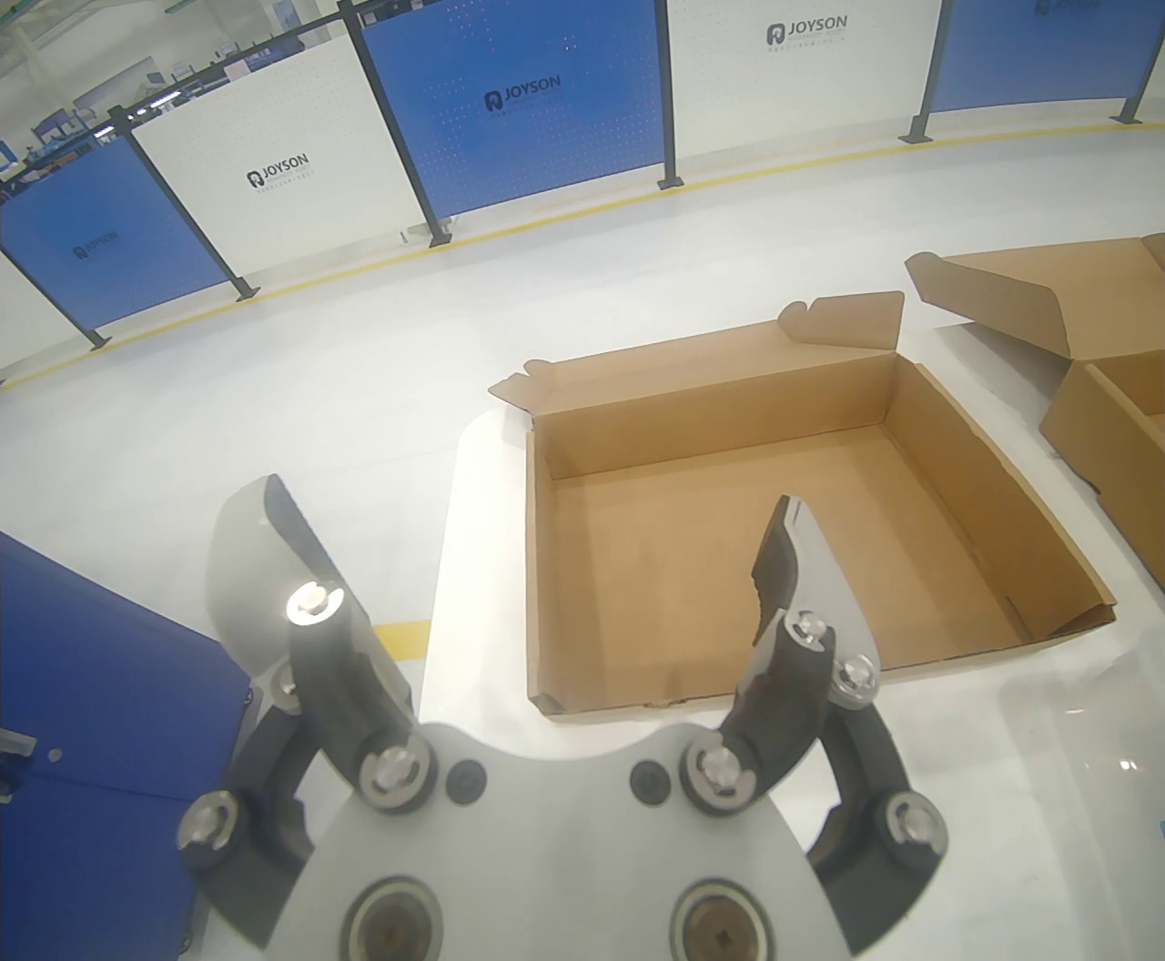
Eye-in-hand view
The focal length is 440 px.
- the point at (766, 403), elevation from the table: 39 mm
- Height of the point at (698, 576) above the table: 0 mm
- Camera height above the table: 313 mm
